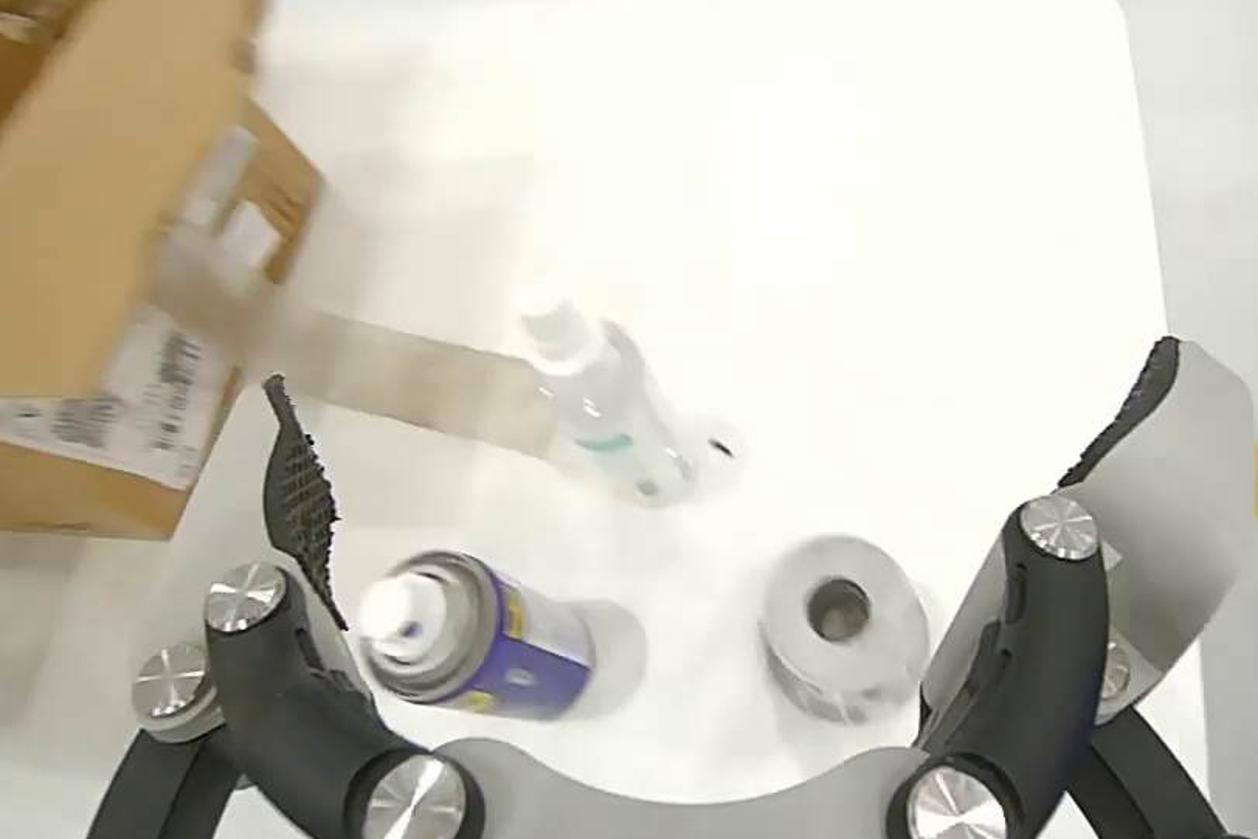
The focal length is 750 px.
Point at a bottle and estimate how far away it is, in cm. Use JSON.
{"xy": [588, 365], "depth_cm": 22.8}
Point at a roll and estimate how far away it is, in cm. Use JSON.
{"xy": [843, 625], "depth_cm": 22.6}
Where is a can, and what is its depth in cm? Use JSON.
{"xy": [450, 631], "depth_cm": 20.7}
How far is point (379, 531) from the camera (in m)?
0.34
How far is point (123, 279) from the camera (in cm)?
23.2
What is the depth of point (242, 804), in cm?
29.0
